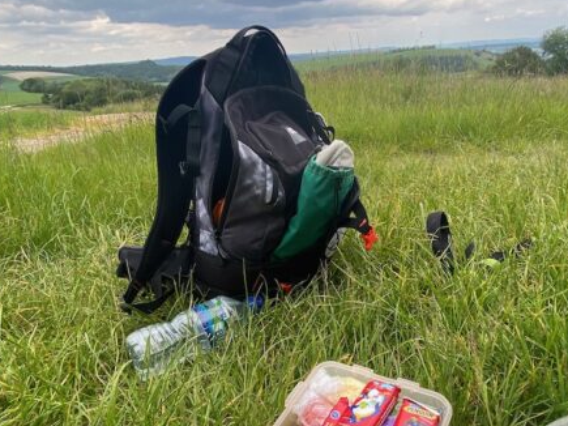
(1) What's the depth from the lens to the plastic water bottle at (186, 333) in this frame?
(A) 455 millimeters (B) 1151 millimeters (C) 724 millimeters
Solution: (C) 724 millimeters
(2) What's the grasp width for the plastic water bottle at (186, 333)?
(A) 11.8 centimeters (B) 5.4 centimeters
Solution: (B) 5.4 centimeters
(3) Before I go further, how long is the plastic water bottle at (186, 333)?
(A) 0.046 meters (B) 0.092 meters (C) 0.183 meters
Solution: (C) 0.183 meters
